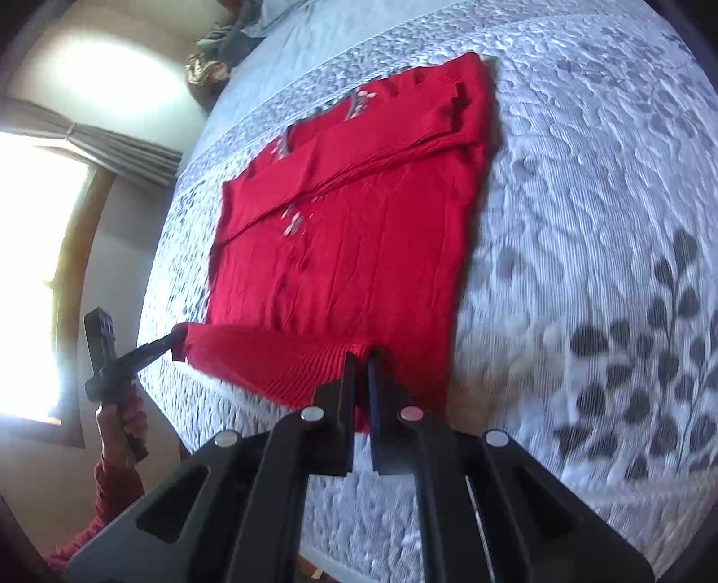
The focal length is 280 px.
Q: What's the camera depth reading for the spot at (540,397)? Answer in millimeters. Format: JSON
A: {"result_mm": 134}
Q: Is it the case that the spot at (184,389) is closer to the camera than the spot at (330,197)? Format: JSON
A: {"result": false}
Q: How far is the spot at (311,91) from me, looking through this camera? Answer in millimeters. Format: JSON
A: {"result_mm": 434}
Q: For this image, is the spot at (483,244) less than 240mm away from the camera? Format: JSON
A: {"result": true}
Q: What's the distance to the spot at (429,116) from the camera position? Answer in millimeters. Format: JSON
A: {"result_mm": 226}
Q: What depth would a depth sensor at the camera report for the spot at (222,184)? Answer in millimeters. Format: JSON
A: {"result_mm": 488}
